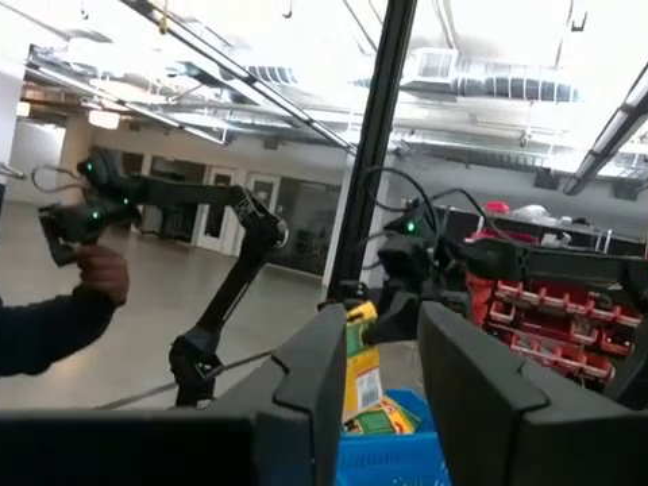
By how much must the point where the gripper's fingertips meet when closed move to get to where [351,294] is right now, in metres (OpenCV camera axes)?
(0.023, 0.049, 0.463)

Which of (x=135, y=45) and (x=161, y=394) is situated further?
(x=135, y=45)

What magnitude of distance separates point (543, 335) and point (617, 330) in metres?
0.307

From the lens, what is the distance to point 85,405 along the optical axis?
2.356 meters

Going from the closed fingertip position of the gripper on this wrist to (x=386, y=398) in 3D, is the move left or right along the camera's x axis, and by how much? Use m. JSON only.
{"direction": "right", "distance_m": 0.060}

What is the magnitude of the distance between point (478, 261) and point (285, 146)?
5112 mm

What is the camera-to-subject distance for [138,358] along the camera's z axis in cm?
307.8

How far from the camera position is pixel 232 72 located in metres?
4.302

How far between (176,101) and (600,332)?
16.957ft

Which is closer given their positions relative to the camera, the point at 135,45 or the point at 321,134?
the point at 135,45

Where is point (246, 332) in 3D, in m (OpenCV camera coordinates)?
(-0.689, 0.801, 3.906)

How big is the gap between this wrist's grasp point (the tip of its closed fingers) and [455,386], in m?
0.032

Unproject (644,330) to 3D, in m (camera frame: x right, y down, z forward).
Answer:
(0.418, 0.113, 0.547)

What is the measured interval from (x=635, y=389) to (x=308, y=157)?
5049 mm

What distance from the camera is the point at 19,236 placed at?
5.785 metres

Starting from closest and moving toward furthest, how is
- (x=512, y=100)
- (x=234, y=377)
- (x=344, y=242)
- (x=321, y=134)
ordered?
(x=344, y=242) → (x=234, y=377) → (x=512, y=100) → (x=321, y=134)

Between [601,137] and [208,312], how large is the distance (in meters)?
3.555

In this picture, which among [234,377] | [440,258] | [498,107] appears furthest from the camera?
[498,107]

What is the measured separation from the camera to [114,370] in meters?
2.838

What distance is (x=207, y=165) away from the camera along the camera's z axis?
5637mm

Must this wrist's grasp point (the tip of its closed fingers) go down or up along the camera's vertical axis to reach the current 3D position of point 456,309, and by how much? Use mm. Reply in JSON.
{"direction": "down", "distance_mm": 53}

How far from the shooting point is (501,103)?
12.424 ft

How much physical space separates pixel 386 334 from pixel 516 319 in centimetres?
187.2

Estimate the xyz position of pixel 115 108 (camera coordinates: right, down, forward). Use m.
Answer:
(-2.605, -1.680, 5.514)

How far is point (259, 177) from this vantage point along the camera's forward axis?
5551mm

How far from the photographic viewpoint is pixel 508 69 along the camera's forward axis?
3.398 meters

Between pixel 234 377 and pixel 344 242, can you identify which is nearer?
pixel 344 242
